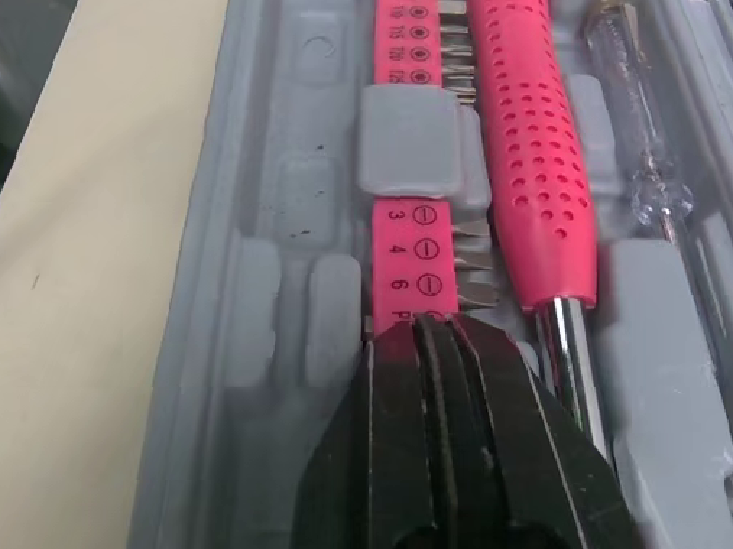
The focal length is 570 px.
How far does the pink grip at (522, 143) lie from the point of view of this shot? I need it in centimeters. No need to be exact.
Maybe 12 cm.
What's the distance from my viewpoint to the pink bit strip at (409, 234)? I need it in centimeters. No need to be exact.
Estimated at 11 cm.
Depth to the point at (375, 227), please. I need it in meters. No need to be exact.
Estimated at 0.11 m.
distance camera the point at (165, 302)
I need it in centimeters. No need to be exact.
The camera is 12 cm from the point at (165, 302).
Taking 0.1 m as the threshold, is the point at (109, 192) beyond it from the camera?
Yes
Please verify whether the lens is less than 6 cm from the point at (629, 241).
No
